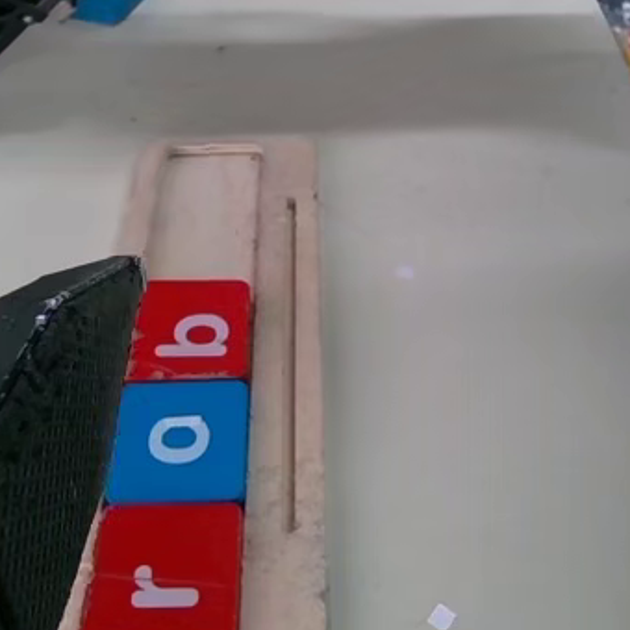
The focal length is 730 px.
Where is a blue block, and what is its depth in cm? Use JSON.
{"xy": [182, 445], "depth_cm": 16.9}
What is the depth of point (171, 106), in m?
0.264
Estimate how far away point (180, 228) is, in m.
0.221
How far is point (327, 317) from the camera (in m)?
0.204
